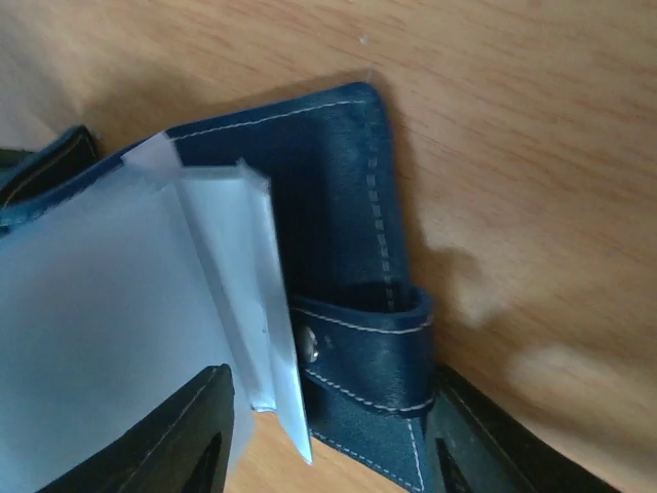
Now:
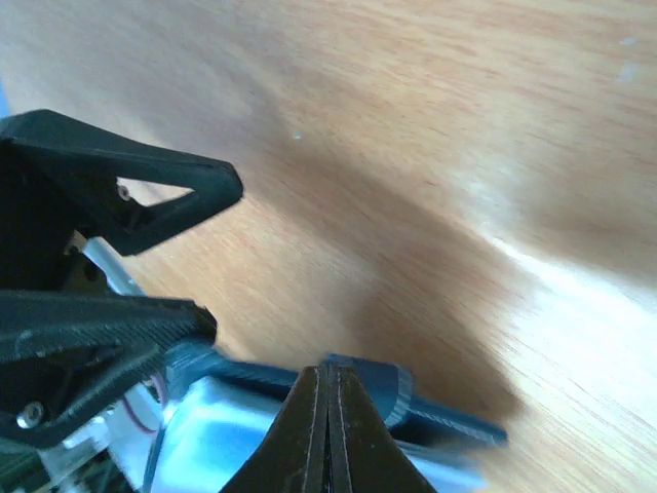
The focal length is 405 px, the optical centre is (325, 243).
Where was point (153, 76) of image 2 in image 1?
out of view
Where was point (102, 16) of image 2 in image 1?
out of view
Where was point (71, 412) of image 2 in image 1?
moved
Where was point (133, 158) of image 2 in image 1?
moved
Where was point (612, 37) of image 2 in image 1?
[351, 36]
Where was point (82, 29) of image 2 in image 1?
out of view
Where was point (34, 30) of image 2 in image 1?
out of view
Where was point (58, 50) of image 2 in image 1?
out of view
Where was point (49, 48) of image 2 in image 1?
out of view
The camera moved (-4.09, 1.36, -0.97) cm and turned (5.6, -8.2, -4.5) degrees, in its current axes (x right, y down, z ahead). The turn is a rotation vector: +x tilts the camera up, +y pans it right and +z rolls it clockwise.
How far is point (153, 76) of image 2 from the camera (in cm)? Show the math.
In image 1: out of view, so can't triangulate
Depth ≈ 21.3 cm
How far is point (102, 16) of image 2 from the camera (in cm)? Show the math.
In image 1: out of view, so can't triangulate
Depth ≈ 23.0 cm
